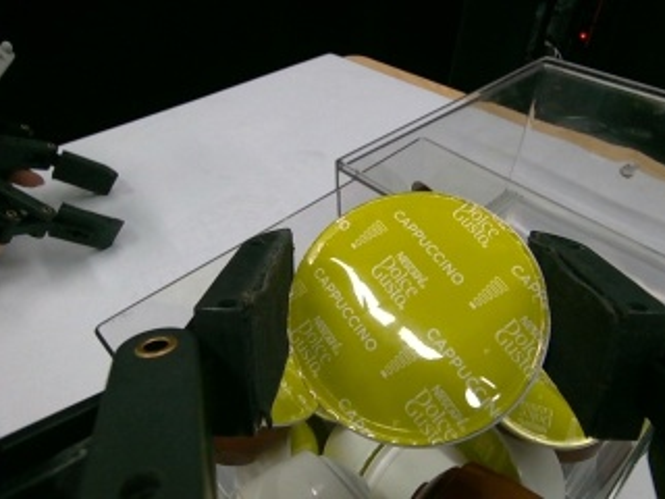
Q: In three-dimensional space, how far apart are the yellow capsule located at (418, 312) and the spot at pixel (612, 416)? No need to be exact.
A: About 36mm.
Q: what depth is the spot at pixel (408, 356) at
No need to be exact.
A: About 81mm.
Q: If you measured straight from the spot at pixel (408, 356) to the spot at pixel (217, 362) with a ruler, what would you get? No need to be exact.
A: About 33mm.
